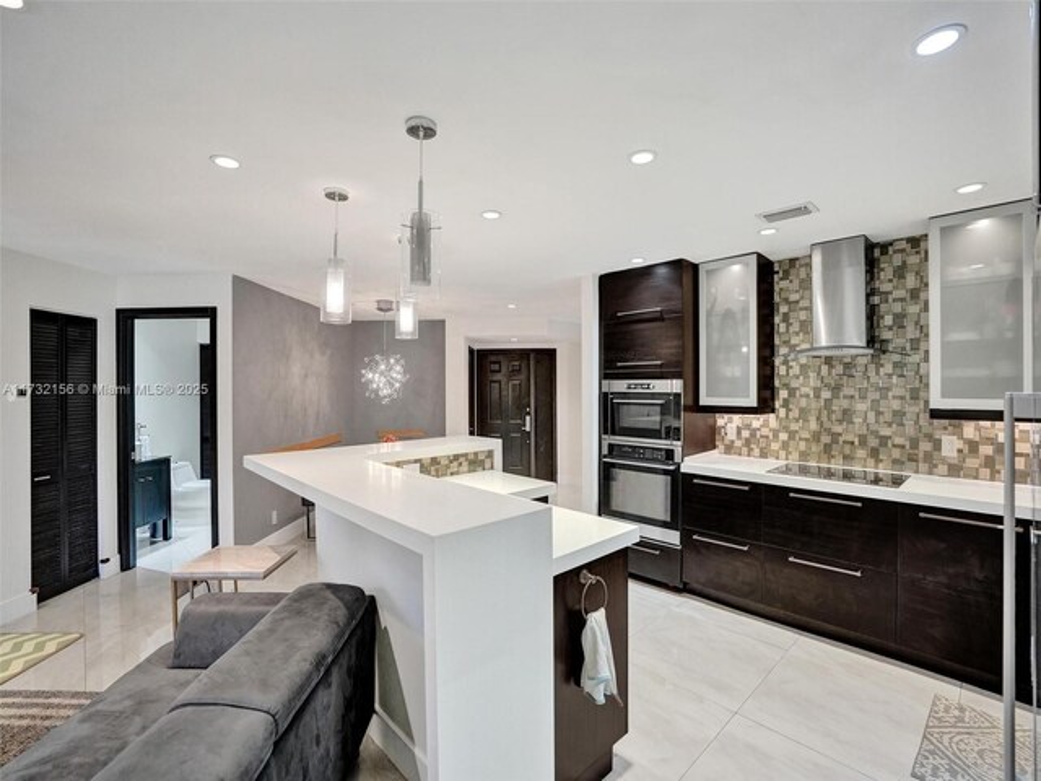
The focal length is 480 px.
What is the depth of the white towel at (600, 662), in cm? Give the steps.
Endpoints: (588, 612), (604, 704)
Real size ≈ 31.2 cm
Apparent size = √((604 − 588)² + (704 − 612)²) = 93 px
Depth = focal length × real size / apparent size = 480 × 31.2 / 93 = 161.0 cm
